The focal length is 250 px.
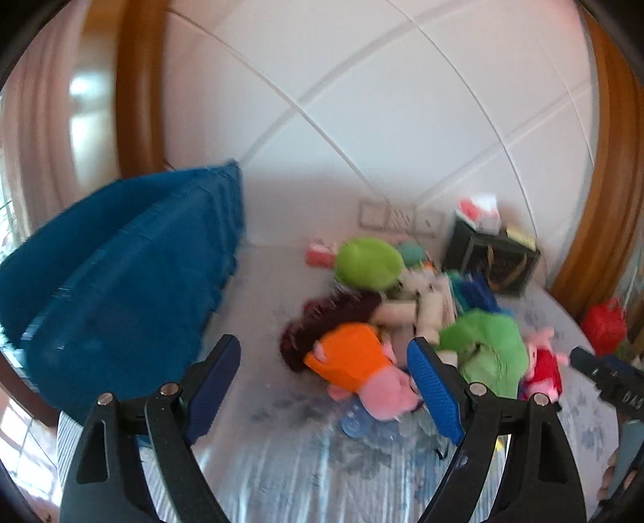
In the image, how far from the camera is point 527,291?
1.996ft

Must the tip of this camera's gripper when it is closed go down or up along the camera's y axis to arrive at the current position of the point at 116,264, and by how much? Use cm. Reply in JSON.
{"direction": "up", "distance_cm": 4.1}

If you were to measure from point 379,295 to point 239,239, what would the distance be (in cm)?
32.7

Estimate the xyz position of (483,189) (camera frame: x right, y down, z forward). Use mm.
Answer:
(463, -234, 570)

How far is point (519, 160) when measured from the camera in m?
0.493

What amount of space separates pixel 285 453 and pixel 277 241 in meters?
0.582

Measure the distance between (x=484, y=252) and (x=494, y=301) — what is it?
0.179 m

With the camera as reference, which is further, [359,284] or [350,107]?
[350,107]

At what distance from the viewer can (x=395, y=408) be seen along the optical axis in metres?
0.292

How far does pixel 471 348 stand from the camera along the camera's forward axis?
0.333 metres

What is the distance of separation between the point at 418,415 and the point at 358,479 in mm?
145

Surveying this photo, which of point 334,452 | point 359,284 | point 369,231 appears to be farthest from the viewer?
point 369,231

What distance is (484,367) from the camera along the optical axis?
0.305 meters

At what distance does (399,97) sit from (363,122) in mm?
117

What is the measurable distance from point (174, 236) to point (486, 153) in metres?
0.740

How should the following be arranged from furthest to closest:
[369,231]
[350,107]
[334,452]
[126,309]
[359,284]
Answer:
[369,231] → [350,107] → [359,284] → [334,452] → [126,309]

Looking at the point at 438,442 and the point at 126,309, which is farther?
the point at 438,442

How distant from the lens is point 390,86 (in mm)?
463

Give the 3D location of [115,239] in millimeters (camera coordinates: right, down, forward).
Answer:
(-205, -31, 181)

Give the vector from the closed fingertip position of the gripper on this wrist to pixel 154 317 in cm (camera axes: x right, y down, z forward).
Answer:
(-18.6, 1.7, 9.6)

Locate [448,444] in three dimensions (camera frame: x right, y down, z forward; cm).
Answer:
(20.1, 27.4, 28.1)

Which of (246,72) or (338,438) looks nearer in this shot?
(338,438)

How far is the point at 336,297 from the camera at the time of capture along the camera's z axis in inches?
18.36

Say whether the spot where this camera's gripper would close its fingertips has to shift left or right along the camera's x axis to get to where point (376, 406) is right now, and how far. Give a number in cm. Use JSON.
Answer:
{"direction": "right", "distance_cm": 7.7}

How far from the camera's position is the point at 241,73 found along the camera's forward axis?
0.465 meters

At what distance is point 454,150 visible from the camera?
20.80 inches

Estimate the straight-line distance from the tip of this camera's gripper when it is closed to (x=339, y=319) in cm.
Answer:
25.4
